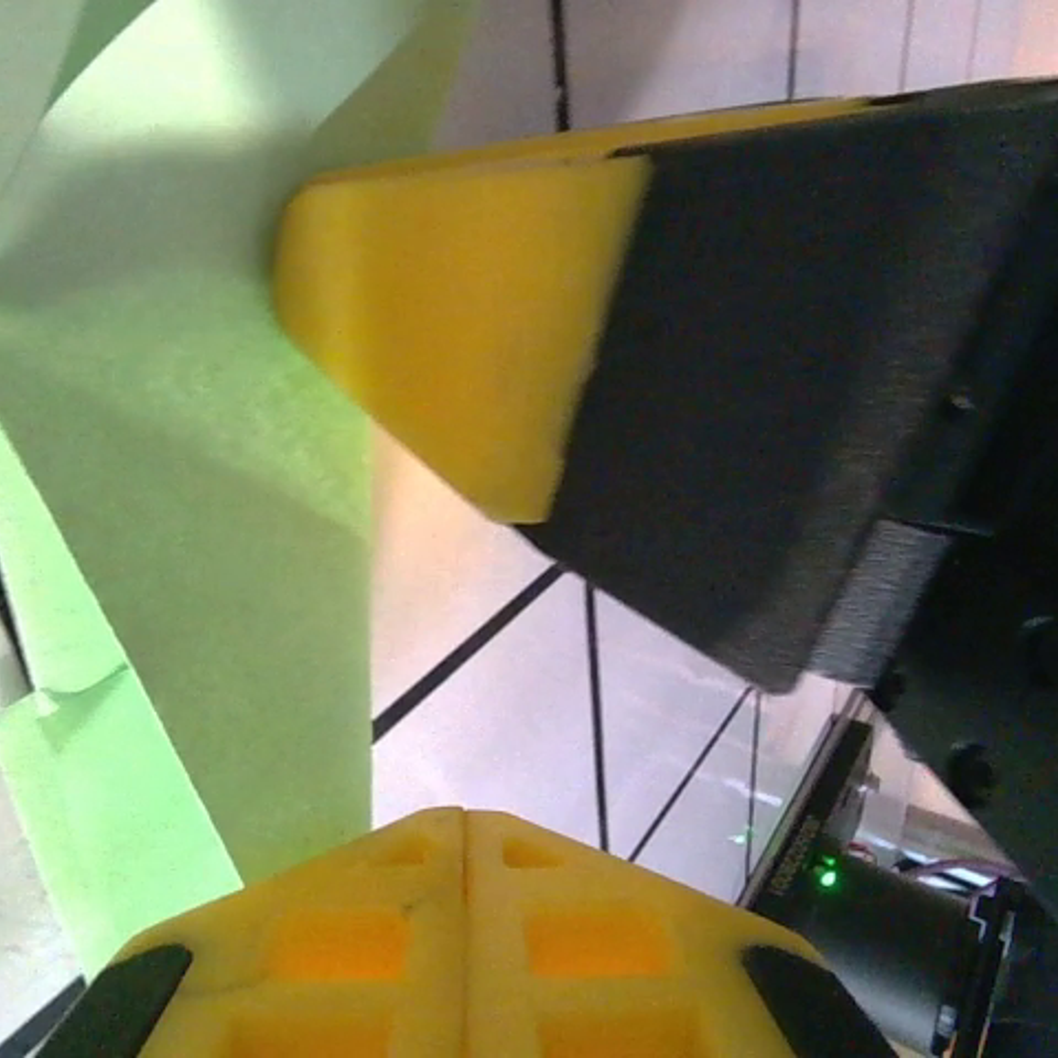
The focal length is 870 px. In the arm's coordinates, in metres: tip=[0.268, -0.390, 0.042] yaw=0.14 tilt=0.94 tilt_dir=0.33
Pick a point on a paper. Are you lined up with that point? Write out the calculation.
Paper: pixel (188, 488)
Going straight down, the gripper lands at: (288, 769)
Error right in the image ≈ -0.010 m
Error up in the image ≈ 0.038 m
Image right, in the arm's axes = (cos(yaw), sin(yaw)) = (cos(0.14), sin(0.14)) = (0.990, 0.140)
Image up, in the arm's axes = (-sin(yaw), cos(yaw)) = (-0.140, 0.990)
Move = error right · image right + error up · image up = -0.010 · (0.990, 0.140) + 0.038 · (-0.140, 0.990) = (-0.015, 0.036) m
New position = tip + move = (0.268, -0.390) + (-0.015, 0.036) = (0.253, -0.354) m
Distance to move = √((-0.015)² + 0.036²) = 0.039 m
Lined up (within 0.02 m)? 0.039 ≥ 0.02, so no
